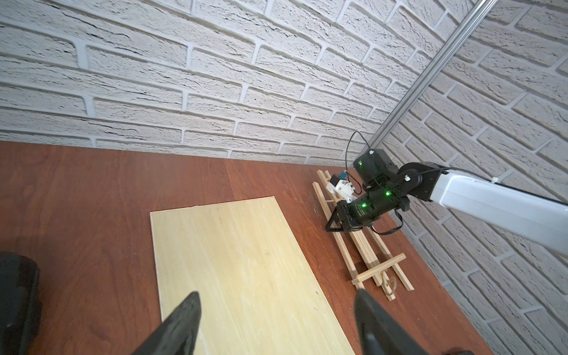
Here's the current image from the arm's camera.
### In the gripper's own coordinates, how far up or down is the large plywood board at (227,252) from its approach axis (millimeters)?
Go 219 millimeters down.

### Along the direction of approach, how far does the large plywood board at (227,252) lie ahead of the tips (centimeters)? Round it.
Estimated 25 centimeters.

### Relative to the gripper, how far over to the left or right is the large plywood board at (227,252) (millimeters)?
Close to 108 millimeters to the left.

